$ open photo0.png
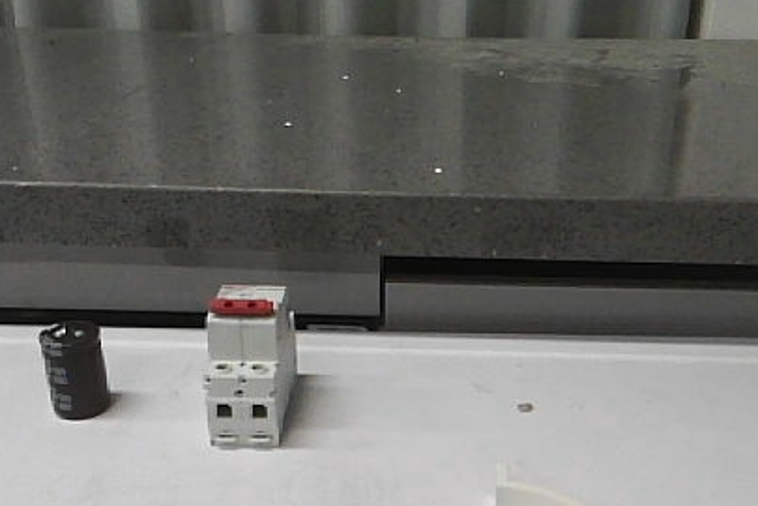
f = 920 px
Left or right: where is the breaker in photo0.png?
left

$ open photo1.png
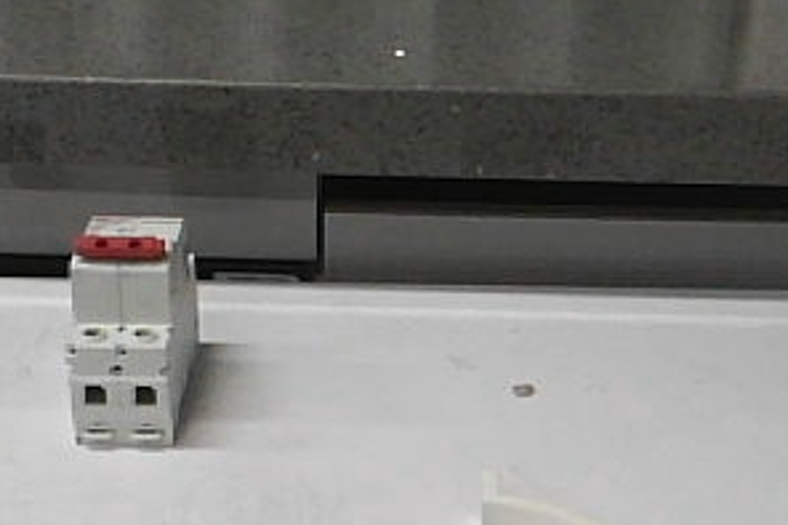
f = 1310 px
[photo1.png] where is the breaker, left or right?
left

